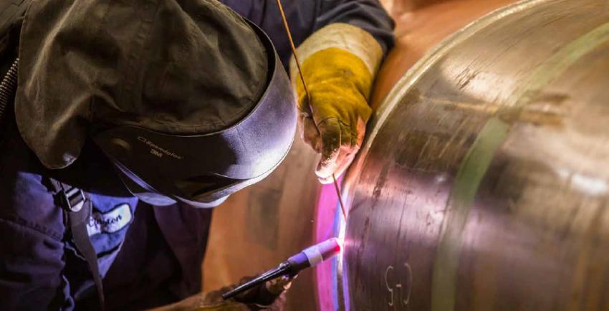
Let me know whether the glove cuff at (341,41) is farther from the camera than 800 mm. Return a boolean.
true
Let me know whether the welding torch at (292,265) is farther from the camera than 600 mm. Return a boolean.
true
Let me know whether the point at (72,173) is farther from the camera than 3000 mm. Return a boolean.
false
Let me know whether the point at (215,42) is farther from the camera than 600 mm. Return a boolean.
true
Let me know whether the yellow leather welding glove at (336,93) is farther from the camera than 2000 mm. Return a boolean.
false
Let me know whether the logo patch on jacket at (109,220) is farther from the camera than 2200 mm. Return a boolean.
false
